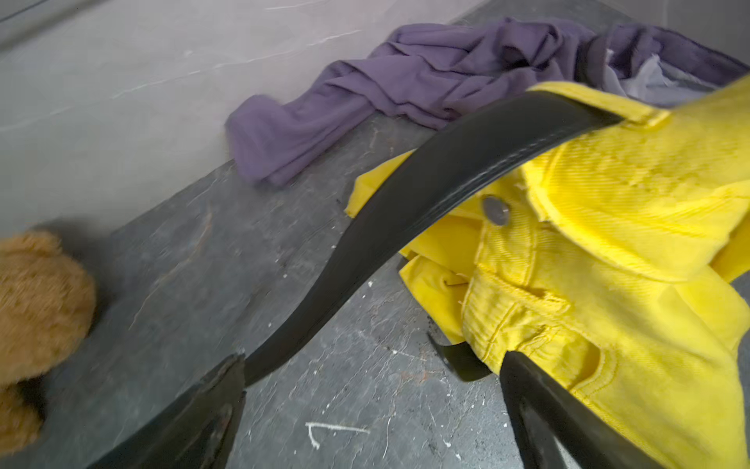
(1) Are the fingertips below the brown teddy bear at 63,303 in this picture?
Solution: Yes.
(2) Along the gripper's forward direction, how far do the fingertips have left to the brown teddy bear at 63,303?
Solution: 15.9 cm more.
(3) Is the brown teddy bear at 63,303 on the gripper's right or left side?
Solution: It's left for the brown teddy bear at 63,303.
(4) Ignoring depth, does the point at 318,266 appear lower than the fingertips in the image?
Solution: No.
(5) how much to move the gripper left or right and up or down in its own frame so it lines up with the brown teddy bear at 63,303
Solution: Move 34.3 cm left and 11.7 cm down.
